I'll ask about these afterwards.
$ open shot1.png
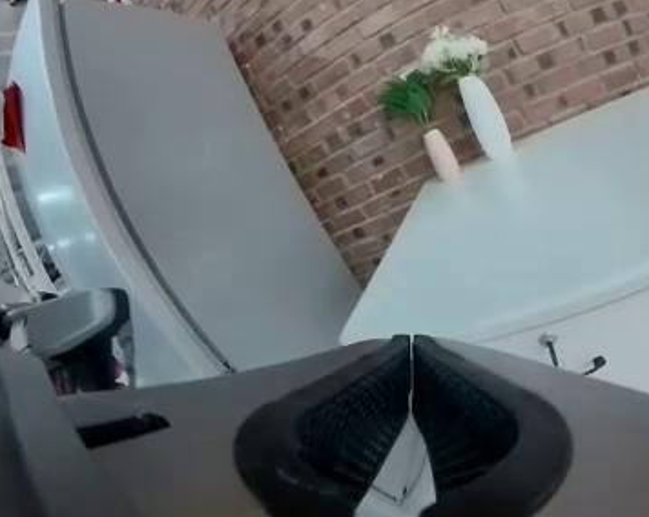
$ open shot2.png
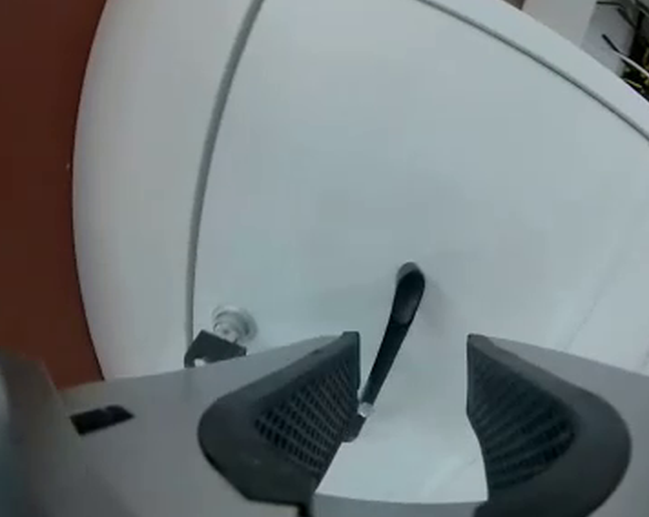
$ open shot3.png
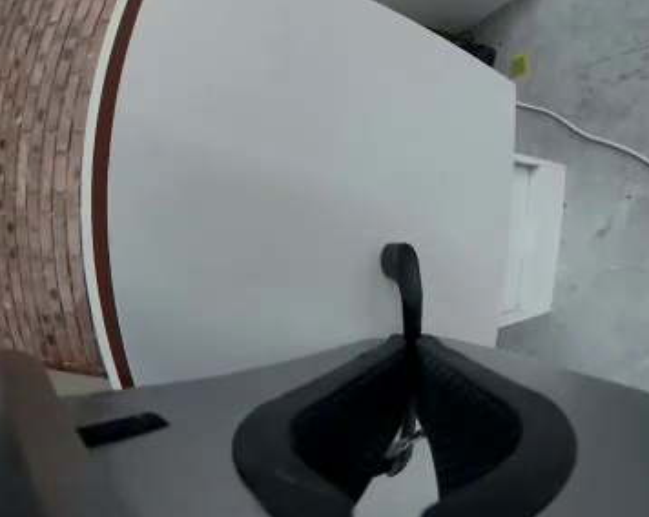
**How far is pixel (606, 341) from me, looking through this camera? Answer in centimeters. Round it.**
34 cm.

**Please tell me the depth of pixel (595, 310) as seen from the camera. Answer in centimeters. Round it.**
37 cm.

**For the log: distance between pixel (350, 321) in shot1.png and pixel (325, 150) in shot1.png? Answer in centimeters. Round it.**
65 cm.

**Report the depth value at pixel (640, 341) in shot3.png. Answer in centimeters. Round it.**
27 cm.

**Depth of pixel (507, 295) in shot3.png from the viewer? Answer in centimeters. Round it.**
47 cm.

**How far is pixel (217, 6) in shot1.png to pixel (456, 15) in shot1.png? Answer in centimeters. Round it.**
83 cm.

